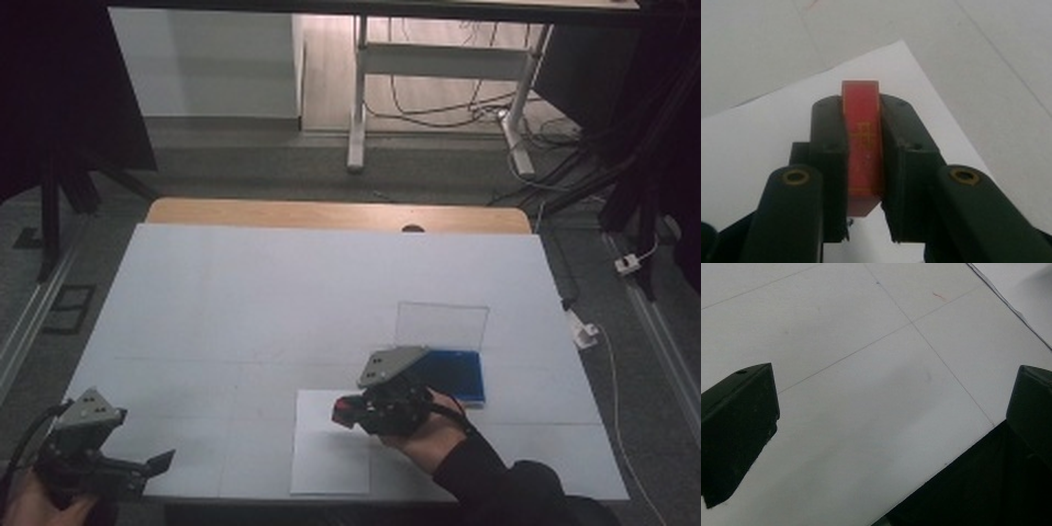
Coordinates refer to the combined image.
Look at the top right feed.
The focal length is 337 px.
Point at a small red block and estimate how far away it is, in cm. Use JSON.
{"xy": [861, 144], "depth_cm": 9.2}
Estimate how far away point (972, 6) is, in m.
0.203
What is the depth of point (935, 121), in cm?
16.8
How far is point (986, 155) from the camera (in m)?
0.159
